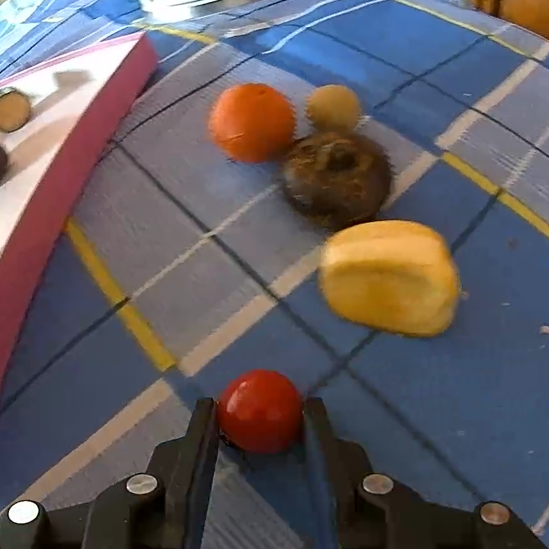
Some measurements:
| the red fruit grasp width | 1.0 inches |
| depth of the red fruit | 4.4 inches |
